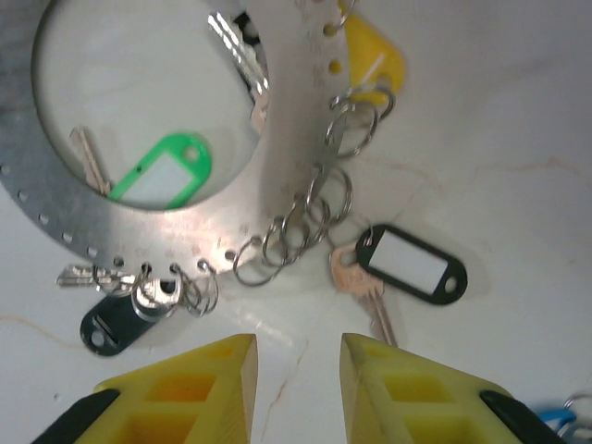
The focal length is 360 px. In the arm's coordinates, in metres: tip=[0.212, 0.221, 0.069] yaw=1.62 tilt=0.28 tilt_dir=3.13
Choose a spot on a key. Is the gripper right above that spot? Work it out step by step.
Key: pixel (350, 279)
Spot straight below the gripper: (296, 279)
Offset right in the image ≈ 0.022 m
Offset up in the image ≈ 0.001 m
Image right, in the arm's axes = (cos(yaw), sin(yaw)) = (cos(1.62), sin(1.62)) = (-0.049, 0.999)
Image up, in the arm's axes = (-sin(yaw), cos(yaw)) = (-0.999, -0.049)
Move = offset right · image right + offset up · image up = 0.022 · (-0.049, 0.999) + 0.001 · (-0.999, -0.049) = (-0.002, 0.022) m
New position = tip + move = (0.212, 0.221) + (-0.002, 0.022) = (0.210, 0.243) m
Distance to move = √((-0.002)² + 0.022²) = 0.022 m
Lined up (within 0.02 m)? 0.022 ≥ 0.02, so no
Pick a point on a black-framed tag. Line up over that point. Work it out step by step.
Black-framed tag: pixel (403, 261)
Spot straight below the gripper: (296, 279)
Offset right in the image ≈ 0.043 m
Offset up in the image ≈ 0.008 m
Image right, in the arm's axes = (cos(yaw), sin(yaw)) = (cos(1.62), sin(1.62)) = (-0.049, 0.999)
Image up, in the arm's axes = (-sin(yaw), cos(yaw)) = (-0.999, -0.049)
Move = offset right · image right + offset up · image up = 0.043 · (-0.049, 0.999) + 0.008 · (-0.999, -0.049) = (-0.010, 0.043) m
New position = tip + move = (0.212, 0.221) + (-0.010, 0.043) = (0.202, 0.264) m
Distance to move = √((-0.010)² + 0.043²) = 0.044 m
Lined up before the move (within 0.02 m)? 0.044 ≥ 0.02, so no
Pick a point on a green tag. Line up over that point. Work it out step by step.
Green tag: pixel (176, 168)
Spot straight below the gripper: (296, 279)
Offset right in the image ≈ -0.046 m
Offset up in the image ≈ 0.044 m
Image right, in the arm's axes = (cos(yaw), sin(yaw)) = (cos(1.62), sin(1.62)) = (-0.049, 0.999)
Image up, in the arm's axes = (-sin(yaw), cos(yaw)) = (-0.999, -0.049)
Move = offset right · image right + offset up · image up = -0.046 · (-0.049, 0.999) + 0.044 · (-0.999, -0.049) = (-0.042, -0.048) m
New position = tip + move = (0.212, 0.221) + (-0.042, -0.048) = (0.170, 0.173) m
Distance to move = √((-0.042)² + (-0.048)²) = 0.064 m
Lined up before the move (within 0.02 m)? 0.064 ≥ 0.02, so no
